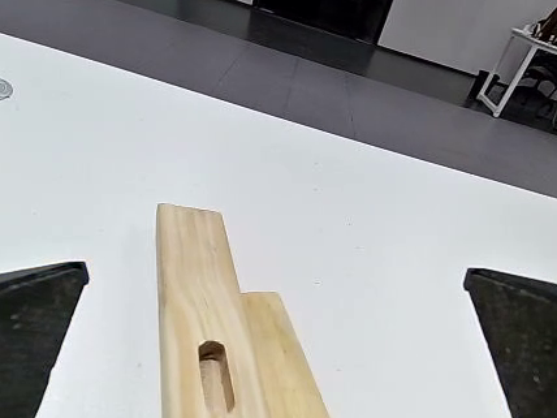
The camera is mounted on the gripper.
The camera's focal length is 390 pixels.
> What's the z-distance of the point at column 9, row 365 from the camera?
Maybe 6.8 cm.
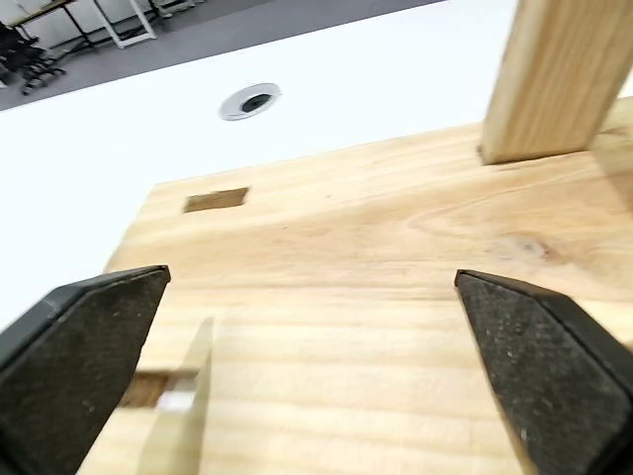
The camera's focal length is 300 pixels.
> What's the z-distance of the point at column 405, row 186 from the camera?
Maybe 14.2 cm.
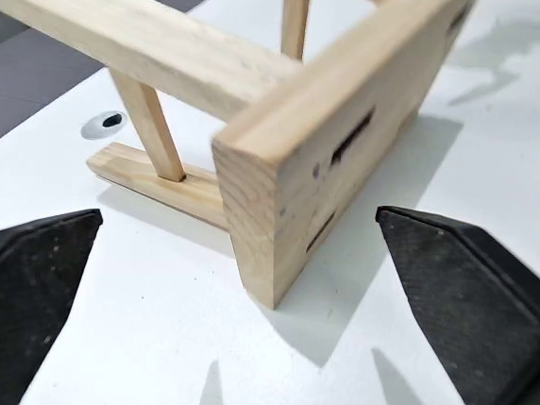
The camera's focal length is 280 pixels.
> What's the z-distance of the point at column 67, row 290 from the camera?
Maybe 7.8 cm.
